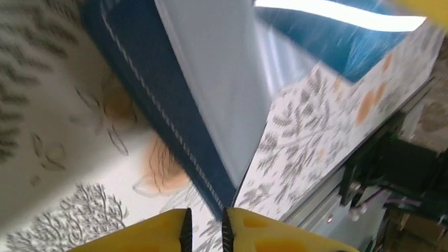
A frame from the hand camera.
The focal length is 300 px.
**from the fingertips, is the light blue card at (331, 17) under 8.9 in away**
yep

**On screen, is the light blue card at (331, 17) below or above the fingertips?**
above

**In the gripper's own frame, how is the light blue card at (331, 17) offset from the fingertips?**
right: 2.2 in, then up: 2.0 in, then forward: 2.8 in

